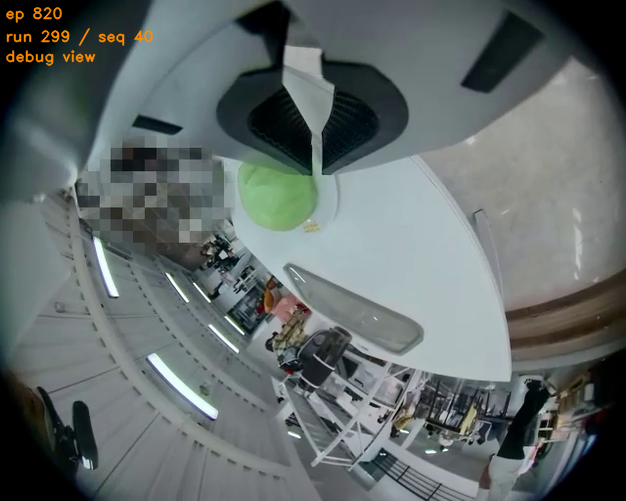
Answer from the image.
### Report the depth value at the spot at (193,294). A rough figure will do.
Roughly 14 ft.

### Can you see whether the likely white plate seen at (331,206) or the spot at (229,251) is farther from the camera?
The spot at (229,251).

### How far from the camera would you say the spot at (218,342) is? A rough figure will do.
Roughly 12 ft.

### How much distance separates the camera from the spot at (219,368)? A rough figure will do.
Roughly 8 ft.

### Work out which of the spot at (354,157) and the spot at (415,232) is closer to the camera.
The spot at (354,157).

